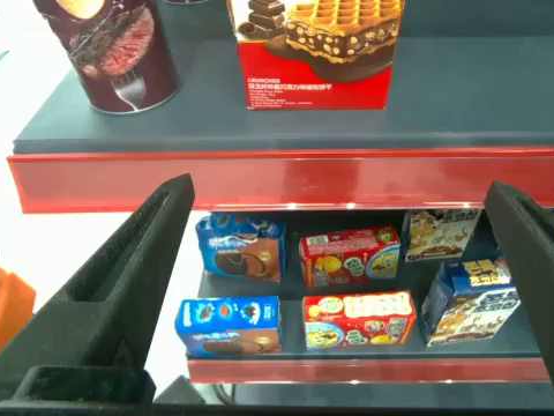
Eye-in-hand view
Taking depth into account, the spot at (349, 354) and the spot at (69, 157) are 42.7 cm apart.
The camera is separated from the spot at (54, 140) by 25.4 cm.
The distance between the camera and the spot at (349, 354) comes out to 51.8 cm.
Seen from the camera, of the spot at (69, 157) and the spot at (361, 313) the further one is the spot at (361, 313).
The distance of the spot at (448, 378) from the spot at (282, 370) is about 24.4 cm.
